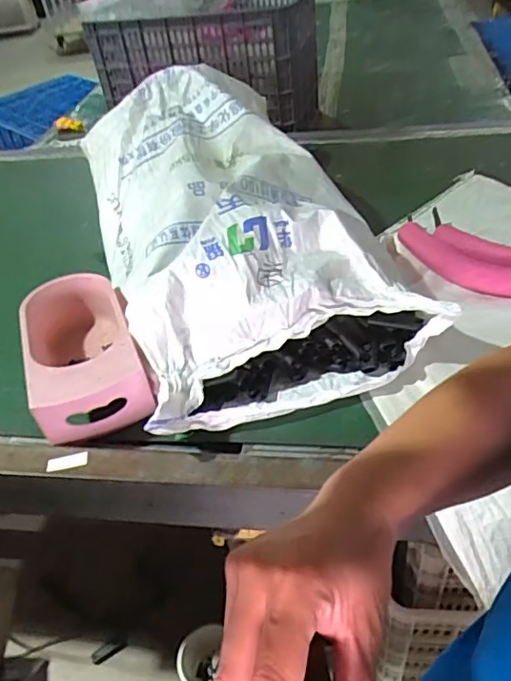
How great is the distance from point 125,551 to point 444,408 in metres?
1.46

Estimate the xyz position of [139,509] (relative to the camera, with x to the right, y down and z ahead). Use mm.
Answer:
(-154, 225, 722)

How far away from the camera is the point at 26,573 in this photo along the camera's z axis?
151.5 cm

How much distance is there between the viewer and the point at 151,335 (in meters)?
0.75

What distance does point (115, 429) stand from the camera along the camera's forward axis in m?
0.76

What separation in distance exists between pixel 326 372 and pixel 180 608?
908 millimetres

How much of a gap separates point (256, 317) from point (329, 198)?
48.7cm

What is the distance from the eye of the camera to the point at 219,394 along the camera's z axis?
2.474 feet

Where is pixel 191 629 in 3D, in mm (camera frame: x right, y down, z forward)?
(-158, 709, 1331)

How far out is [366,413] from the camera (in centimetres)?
74.6

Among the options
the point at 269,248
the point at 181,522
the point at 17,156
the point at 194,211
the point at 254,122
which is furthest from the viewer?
the point at 17,156

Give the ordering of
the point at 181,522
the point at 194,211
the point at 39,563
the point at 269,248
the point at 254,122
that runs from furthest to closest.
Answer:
the point at 39,563, the point at 254,122, the point at 194,211, the point at 269,248, the point at 181,522

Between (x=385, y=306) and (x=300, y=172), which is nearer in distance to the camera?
(x=385, y=306)

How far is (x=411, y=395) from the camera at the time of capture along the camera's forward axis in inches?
29.91

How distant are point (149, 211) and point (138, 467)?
49.8 cm

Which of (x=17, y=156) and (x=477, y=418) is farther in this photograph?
(x=17, y=156)

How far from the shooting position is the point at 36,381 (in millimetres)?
707

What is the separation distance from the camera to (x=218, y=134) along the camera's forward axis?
3.971 ft

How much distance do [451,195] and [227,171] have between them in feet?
1.80

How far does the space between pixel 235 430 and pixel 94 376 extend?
199 mm

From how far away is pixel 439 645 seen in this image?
1052 mm

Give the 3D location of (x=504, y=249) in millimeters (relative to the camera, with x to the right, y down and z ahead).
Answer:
(455, -166, 991)

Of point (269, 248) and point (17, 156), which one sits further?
point (17, 156)
